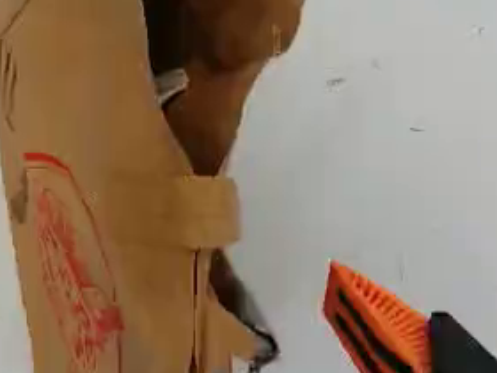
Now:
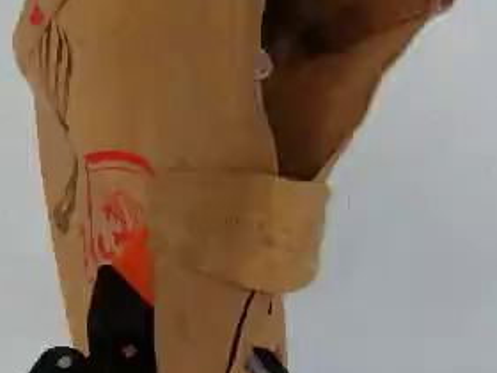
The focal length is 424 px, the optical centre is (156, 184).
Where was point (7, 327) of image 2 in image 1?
out of view
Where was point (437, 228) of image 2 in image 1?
out of view
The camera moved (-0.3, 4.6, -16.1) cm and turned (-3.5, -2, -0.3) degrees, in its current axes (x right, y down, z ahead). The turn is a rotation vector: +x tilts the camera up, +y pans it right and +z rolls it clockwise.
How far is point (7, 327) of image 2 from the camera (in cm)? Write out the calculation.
Match in image 1: out of view, so can't triangulate
Depth by eye: about 62.3 cm
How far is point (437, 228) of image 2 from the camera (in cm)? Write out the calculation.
Match in image 1: out of view, so can't triangulate
Depth by eye: about 59.3 cm
